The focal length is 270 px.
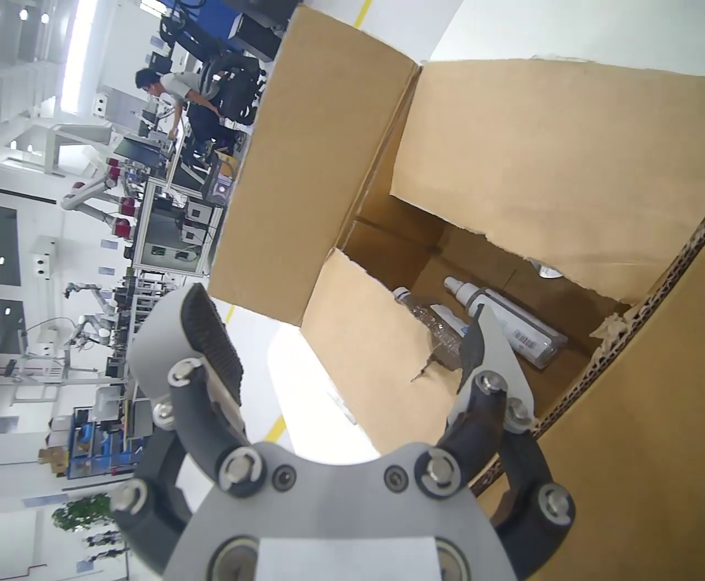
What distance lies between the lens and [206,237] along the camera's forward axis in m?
3.23

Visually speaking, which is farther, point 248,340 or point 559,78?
point 248,340

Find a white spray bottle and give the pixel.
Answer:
(509, 327)

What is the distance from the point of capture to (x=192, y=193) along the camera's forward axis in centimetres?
284.6

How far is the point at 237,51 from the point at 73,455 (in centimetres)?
659.7

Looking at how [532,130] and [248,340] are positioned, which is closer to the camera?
[532,130]

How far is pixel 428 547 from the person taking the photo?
0.05 meters

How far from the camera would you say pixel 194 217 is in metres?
3.05

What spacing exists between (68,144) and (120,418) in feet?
17.97

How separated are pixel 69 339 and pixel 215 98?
467.4 centimetres

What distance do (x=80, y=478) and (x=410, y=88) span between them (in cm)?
699.0

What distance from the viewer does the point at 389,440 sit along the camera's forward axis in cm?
21.1

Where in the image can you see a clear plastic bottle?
(435, 328)

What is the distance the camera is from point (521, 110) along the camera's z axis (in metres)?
0.17

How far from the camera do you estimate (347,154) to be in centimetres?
26.2

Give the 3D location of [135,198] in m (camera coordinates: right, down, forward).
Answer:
(-2.740, -1.240, 3.311)

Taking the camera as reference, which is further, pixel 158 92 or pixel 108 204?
pixel 108 204

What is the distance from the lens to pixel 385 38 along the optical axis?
4.740 ft

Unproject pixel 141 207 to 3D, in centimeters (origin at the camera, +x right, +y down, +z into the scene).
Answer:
(-232.8, -99.1, 291.0)
